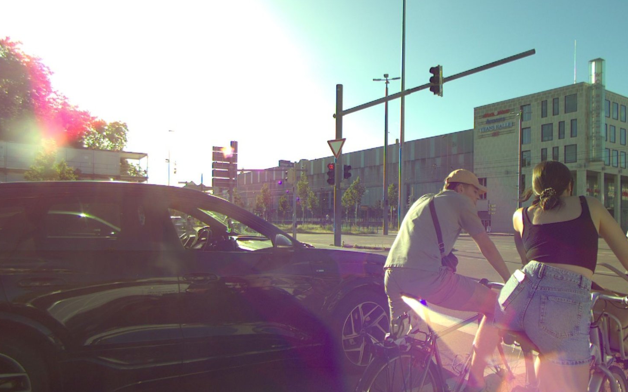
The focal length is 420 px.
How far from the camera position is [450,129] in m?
78.3

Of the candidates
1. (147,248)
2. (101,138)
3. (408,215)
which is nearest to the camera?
(408,215)

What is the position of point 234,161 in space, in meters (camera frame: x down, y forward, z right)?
(-2.60, 33.48, -6.26)

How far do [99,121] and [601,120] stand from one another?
7506 centimetres

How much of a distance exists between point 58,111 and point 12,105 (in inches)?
498

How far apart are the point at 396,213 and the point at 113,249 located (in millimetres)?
1918

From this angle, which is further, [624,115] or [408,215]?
[624,115]

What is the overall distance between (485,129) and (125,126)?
58.7 m

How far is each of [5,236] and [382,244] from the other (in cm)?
243

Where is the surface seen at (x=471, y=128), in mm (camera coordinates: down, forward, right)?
(-11302, 74796, 27590)

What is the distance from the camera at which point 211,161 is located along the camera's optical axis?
32.8 metres

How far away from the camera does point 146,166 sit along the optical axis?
157 feet

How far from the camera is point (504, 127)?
6946 cm

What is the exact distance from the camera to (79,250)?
281 centimetres

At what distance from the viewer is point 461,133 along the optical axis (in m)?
76.4

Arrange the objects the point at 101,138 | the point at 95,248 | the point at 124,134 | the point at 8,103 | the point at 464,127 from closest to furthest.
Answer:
1. the point at 95,248
2. the point at 8,103
3. the point at 124,134
4. the point at 101,138
5. the point at 464,127

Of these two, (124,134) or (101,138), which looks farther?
(101,138)

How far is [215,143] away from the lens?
3296cm

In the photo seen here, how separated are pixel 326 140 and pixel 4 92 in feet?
160

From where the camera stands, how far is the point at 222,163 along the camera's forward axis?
108 ft

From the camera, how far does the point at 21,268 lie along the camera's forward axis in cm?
263

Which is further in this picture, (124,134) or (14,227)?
(124,134)

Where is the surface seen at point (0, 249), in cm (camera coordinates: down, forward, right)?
(32, 260, -192)
